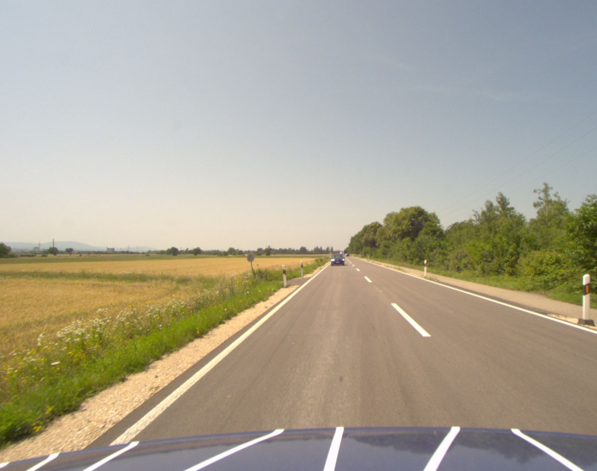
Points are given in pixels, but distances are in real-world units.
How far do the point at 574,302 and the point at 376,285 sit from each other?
27.0 ft

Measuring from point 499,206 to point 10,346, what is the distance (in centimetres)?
7413

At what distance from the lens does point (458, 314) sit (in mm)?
8654

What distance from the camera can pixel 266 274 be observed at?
2364 cm

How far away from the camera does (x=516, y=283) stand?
55.4 feet

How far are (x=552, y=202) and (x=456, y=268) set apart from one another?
116ft

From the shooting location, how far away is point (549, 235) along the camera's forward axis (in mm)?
40948

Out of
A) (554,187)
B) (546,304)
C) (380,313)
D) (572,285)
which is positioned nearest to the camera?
(380,313)

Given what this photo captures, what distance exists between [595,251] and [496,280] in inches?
317

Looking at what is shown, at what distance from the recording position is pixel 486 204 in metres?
67.1

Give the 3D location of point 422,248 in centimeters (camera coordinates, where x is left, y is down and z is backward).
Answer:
(-1536, 165, -4003)

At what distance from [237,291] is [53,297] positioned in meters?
7.40

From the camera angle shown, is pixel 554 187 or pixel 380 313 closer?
pixel 380 313

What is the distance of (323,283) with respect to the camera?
18751 millimetres

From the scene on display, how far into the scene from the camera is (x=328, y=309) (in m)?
10.1

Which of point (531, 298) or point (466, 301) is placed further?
point (531, 298)

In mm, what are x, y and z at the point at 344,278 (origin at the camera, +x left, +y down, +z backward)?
(-3161, 2827, -21966)

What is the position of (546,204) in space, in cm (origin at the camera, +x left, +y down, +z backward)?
(-4269, -537, -5391)

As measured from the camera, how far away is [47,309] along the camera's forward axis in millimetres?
12909

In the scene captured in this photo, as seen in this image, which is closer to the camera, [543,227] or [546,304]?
[546,304]

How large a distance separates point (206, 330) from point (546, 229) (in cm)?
5360

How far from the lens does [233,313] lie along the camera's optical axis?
388 inches

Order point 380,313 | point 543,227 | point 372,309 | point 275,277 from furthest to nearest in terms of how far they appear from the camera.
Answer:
point 543,227
point 275,277
point 372,309
point 380,313
